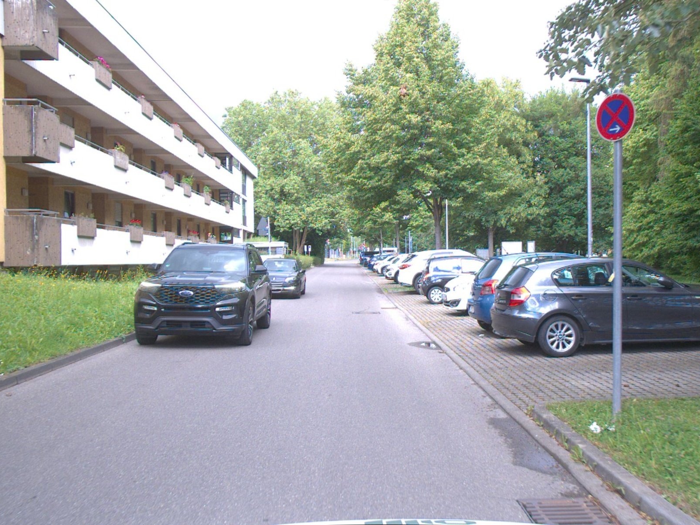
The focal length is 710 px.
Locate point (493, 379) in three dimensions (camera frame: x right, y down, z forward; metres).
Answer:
(1.80, 1.40, 8.76)

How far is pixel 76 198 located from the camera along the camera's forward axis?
27.9 m

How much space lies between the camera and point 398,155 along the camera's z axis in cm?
2816

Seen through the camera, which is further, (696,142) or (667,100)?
(667,100)

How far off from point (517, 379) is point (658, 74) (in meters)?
4.41

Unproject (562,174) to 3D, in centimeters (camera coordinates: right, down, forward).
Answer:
(1797, -711, 5884)

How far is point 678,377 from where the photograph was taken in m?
8.43

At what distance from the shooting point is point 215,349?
1206 cm

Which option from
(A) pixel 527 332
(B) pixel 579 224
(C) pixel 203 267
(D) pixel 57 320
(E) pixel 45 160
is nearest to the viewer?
(A) pixel 527 332

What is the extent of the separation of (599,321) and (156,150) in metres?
30.8

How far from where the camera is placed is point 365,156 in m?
29.7

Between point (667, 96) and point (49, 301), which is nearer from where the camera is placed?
point (49, 301)

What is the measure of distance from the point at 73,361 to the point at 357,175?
66.8ft

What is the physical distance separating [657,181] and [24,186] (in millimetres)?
26872

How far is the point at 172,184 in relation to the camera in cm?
3665

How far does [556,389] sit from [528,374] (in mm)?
1079

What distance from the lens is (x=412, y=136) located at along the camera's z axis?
28.4 m

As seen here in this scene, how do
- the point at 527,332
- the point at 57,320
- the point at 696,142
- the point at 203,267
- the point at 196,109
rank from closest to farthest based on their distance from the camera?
the point at 527,332 → the point at 57,320 → the point at 203,267 → the point at 696,142 → the point at 196,109

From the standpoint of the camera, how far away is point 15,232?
61.6ft

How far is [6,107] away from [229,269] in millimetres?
12700

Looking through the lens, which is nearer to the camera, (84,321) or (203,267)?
(84,321)

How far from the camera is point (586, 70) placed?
172 inches

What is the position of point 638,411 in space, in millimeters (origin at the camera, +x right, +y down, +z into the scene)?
(2541, 1244, 6106)
